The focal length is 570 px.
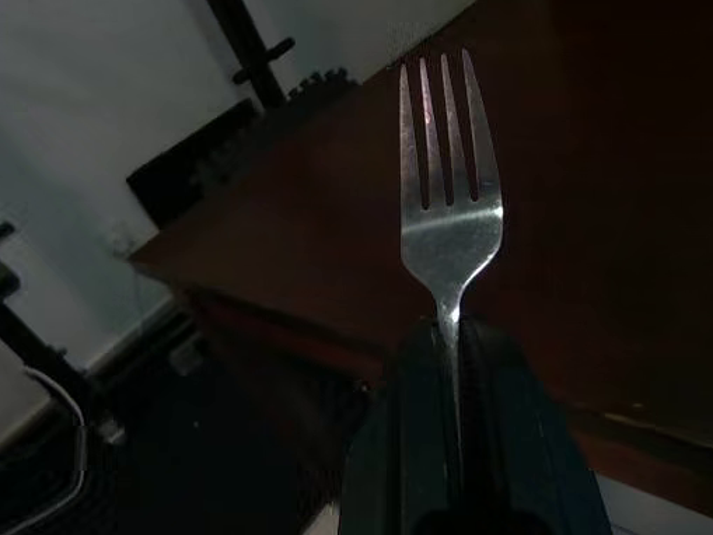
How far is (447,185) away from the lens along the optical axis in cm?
12.9

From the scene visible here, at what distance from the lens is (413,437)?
0.247 feet

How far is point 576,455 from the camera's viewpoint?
7.4 centimetres

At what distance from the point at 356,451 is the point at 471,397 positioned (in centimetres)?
1.9

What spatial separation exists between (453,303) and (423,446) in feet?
0.131

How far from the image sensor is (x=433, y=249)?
11.7cm

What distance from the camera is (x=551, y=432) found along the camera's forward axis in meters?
0.076

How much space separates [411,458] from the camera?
0.073 metres

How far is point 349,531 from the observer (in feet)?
0.226

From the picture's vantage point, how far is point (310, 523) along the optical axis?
1.042 m

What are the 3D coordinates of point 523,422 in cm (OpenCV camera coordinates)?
(2.2, 2.1, 7.6)

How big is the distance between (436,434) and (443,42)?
0.681 m

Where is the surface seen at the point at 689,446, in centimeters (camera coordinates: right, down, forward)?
(11.0, 5.9, 18.4)

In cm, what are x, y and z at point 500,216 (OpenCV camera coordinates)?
(3.0, -1.1, 12.0)

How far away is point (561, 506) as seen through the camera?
67 mm
